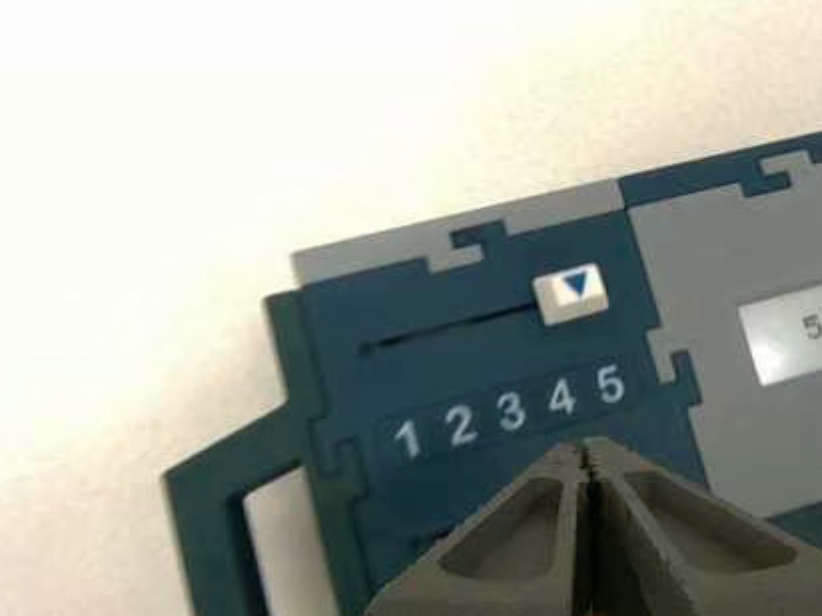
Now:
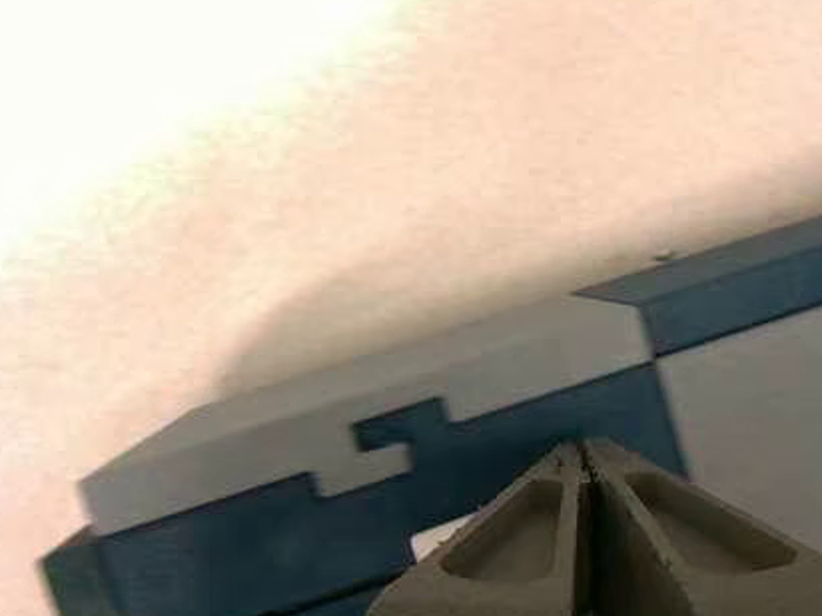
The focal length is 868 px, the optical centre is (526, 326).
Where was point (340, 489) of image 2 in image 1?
[441, 268]
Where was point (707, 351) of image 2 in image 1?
[658, 205]
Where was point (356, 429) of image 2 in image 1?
[452, 235]
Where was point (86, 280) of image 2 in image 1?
[251, 222]
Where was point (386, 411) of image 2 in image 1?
[470, 226]
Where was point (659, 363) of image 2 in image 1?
[630, 210]
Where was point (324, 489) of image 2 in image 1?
[432, 268]
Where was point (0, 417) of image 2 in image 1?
[184, 310]
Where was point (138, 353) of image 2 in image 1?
[281, 272]
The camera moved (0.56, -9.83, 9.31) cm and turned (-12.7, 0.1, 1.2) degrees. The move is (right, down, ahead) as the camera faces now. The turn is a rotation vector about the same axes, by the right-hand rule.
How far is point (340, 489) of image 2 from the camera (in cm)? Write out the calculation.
In image 1: (441, 268)
Lens distortion: small
With the camera's turn undone = (441, 268) rotated by (12.7, -0.1, -1.2) degrees = (433, 70)
Shift in y = 70 - 489 = -419 px
Pixels from centre = 70 - 326 = -256 px
Depth = (focal length * move down - pixels from centre * move ahead) / shift = (868 * (-9.83) - (-256) * 9.31) / (-419) = (-8532.44 - (-2383.36)) / (-419) = -6149.08 / (-419) = 14.7 cm
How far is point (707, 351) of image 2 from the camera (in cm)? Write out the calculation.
In image 1: (658, 205)
Lens distortion: small
With the camera's turn undone = (658, 205) rotated by (12.7, -0.1, -1.2) degrees = (659, -4)
Shift in y = -4 - 351 = -355 px
Pixels from centre = -4 - 326 = -330 px
Depth = (focal length * move down - pixels from centre * move ahead) / shift = (868 * (-9.83) - (-330) * 9.31) / (-355) = (-8532.44 - (-3072.3)) / (-355) = -5460.14 / (-355) = 15.4 cm
